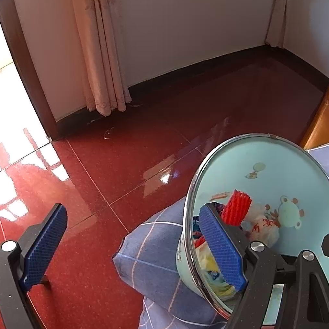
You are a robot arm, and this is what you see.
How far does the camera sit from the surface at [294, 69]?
186.1cm
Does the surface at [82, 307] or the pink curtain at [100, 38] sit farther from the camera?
The pink curtain at [100, 38]
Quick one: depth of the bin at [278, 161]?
25.6cm
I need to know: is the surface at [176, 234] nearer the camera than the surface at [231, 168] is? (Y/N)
N
